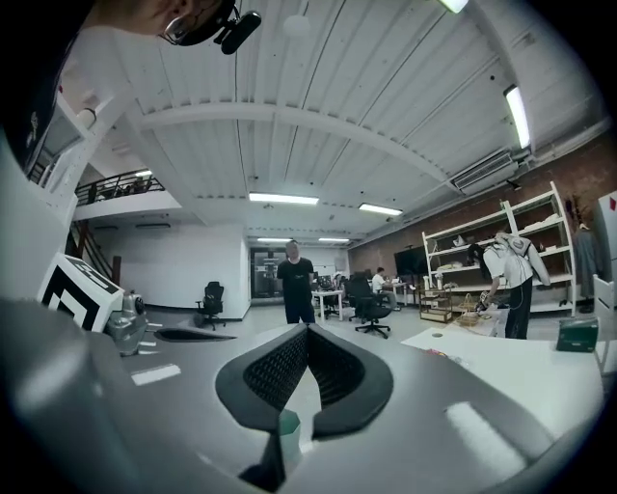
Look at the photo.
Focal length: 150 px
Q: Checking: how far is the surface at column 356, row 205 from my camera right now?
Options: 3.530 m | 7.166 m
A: 3.530 m
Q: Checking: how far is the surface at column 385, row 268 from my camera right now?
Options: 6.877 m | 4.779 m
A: 4.779 m
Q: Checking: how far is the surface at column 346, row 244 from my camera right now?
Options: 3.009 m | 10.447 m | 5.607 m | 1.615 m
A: 5.607 m
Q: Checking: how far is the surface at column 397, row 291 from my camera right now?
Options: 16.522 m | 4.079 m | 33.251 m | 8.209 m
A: 4.079 m
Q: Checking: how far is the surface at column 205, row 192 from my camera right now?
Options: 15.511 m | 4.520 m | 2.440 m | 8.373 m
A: 2.440 m
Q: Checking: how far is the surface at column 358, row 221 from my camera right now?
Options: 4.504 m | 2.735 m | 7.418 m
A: 4.504 m
